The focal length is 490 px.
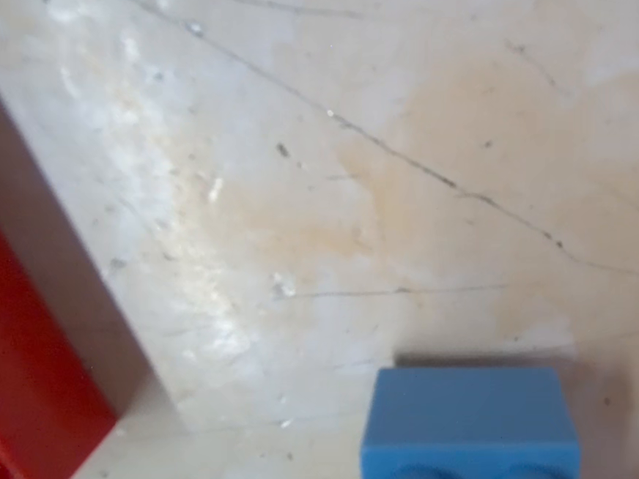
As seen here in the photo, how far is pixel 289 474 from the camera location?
104mm

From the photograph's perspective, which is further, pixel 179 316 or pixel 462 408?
pixel 179 316

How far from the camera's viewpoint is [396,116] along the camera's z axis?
0.256 ft

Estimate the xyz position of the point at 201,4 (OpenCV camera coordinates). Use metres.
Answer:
(-0.015, -0.031, 0.080)

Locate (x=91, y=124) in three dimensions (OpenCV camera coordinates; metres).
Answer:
(-0.033, -0.016, 0.089)

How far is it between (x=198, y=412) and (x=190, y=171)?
0.04 meters

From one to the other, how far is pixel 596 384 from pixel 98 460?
0.323ft

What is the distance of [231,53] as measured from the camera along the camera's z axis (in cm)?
8.1

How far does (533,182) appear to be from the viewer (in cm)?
7.6

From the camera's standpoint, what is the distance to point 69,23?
8.5cm

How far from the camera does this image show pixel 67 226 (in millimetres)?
95

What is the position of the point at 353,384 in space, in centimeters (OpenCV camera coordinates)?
(0.7, 2.6, 9.5)

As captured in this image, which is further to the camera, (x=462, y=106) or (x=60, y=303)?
(x=60, y=303)

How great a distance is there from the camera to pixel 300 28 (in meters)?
0.08

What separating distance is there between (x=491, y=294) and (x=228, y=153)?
0.05 m

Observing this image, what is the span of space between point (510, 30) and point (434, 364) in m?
0.06

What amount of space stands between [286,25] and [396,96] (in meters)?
0.02

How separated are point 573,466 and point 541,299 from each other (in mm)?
28

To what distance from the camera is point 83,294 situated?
9.9cm

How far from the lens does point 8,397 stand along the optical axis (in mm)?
88
